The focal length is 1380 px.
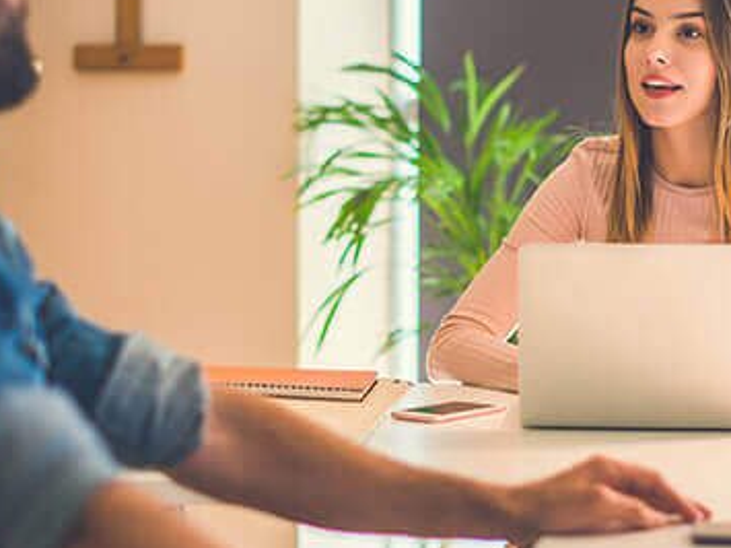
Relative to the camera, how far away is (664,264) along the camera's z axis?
164cm

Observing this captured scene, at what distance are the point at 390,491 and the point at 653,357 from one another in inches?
16.8

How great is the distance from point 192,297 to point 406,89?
86cm

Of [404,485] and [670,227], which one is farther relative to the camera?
[670,227]

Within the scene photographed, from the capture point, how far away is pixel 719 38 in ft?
7.70

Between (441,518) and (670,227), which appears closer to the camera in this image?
(441,518)

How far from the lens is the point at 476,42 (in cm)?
382

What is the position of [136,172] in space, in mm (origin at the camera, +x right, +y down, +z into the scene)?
(-599, -267, 3640)

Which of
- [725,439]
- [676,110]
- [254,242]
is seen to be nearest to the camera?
[725,439]

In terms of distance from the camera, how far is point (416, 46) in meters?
3.90

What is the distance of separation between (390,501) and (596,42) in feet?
8.26

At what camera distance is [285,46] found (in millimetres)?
3464

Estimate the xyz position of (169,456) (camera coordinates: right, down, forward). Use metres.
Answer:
(-0.19, 0.18, 1.38)

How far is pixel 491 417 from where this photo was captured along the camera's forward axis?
6.08 ft

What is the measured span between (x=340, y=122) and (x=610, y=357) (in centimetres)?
169

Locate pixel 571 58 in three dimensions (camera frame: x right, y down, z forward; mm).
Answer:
(560, -585, 3736)

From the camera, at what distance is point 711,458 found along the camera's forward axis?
159cm

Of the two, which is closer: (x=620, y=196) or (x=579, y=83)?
(x=620, y=196)

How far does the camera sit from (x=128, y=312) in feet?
12.1

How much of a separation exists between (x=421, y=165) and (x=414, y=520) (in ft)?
6.17

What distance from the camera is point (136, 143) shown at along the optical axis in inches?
143

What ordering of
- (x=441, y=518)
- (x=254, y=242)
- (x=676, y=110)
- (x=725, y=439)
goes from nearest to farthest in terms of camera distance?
(x=441, y=518), (x=725, y=439), (x=676, y=110), (x=254, y=242)

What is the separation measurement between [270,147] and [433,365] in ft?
4.78
